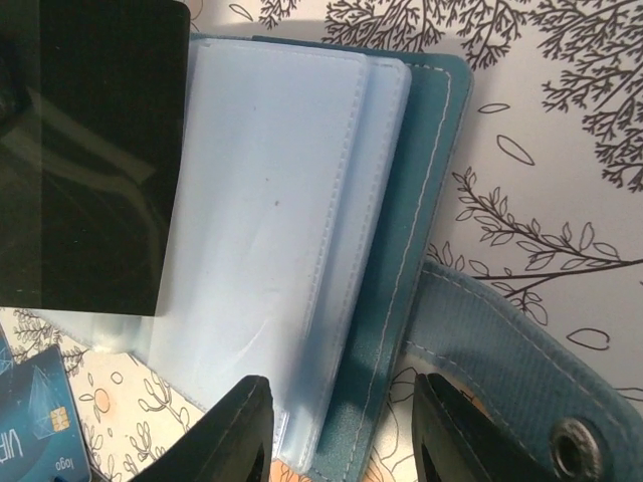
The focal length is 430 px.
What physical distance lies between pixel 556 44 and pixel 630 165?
2.7 cm

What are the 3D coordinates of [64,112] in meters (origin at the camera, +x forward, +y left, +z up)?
(0.110, 0.064, 0.032)

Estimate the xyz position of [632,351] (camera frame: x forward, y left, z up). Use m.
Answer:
(0.075, -0.057, -0.020)

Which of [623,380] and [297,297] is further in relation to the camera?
[297,297]

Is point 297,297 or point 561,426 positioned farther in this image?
point 297,297

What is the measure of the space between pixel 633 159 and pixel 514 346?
4.1cm

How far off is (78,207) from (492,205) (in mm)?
104

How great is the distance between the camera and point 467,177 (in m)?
0.09

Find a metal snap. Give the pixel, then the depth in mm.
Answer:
(565,442), 78 mm

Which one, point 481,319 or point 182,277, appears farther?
point 182,277

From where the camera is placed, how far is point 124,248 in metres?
0.12

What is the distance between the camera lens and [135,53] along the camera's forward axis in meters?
0.11

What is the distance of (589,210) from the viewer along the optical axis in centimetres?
7.8

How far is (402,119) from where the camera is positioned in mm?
85

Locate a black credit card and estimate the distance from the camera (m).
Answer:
[71,151], 0.113 m

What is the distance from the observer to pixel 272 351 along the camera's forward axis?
0.10 m

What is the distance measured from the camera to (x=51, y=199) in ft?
0.38

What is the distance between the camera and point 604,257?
77mm
